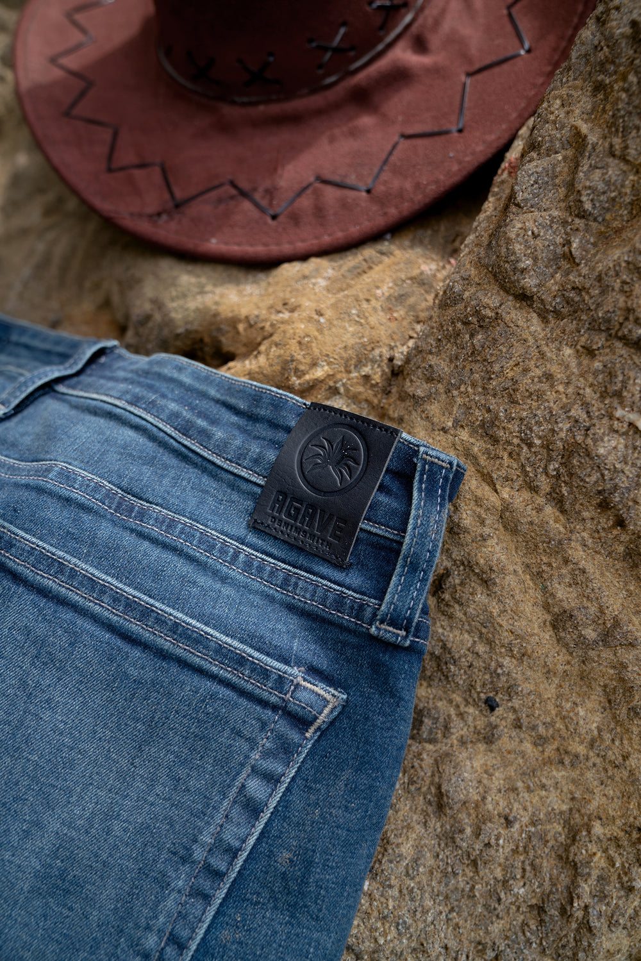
Q1. The belt loop at (416,550) is how far from the camera, in inches?
A1. Around 7.8 in.

Q2. Tell me whether the spot at pixel (221,307) is closer to the camera than the circular logo emblem.
A2. No

Q3. Find the distance between the black leather patch at (325,481) and the embossed agave logo at (332,460). [inches]
A3. My estimate is 0.3 in.

Q4. I'd like the distance from the camera to the black leather patch at (325,481). [inches]
A4. 8.1 in, roughly.

